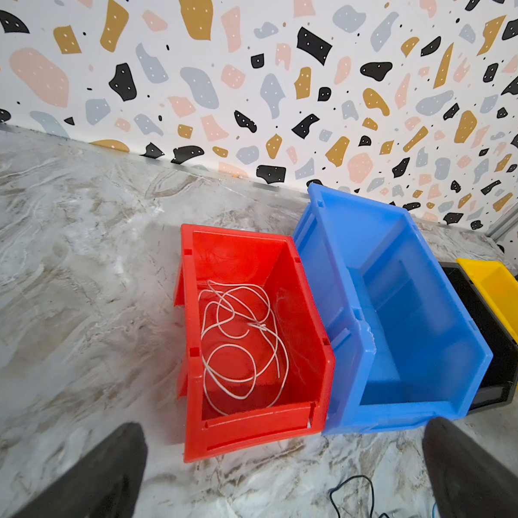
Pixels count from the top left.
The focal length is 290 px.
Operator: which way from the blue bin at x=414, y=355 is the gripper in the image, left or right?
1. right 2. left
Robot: 2.
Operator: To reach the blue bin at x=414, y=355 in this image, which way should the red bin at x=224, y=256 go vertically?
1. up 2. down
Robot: 2.
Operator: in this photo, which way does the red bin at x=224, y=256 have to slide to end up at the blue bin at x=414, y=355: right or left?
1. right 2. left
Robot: 1.
